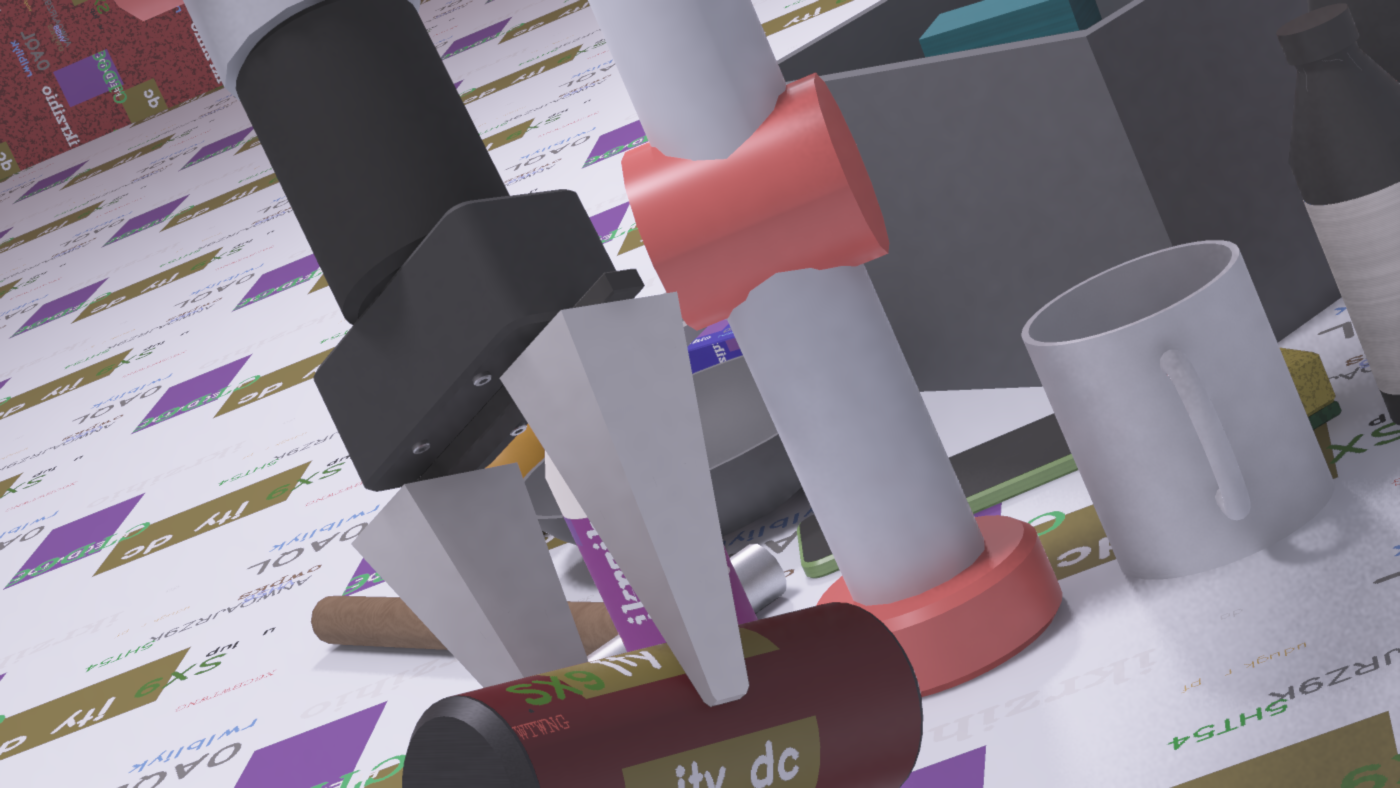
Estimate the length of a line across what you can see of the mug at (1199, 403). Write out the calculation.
Real size ≈ 9.0 cm
Endpoints: (1072, 455), (1287, 368)
Apparent size = √((1287 − 1072)² + (455 − 368)²) = 232 px
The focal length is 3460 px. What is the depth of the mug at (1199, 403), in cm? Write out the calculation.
Distance from the camera = focal length × real size ÷ apparent size = 3460 × 9.0 ÷ 232 = 134.2 cm
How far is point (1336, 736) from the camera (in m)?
1.157
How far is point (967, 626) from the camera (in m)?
1.339
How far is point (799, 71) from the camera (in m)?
1.791
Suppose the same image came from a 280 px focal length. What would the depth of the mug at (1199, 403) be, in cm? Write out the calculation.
Distance from the camera = focal length × real size ÷ apparent size = 280 × 9.0 ÷ 232 = 10.9 cm
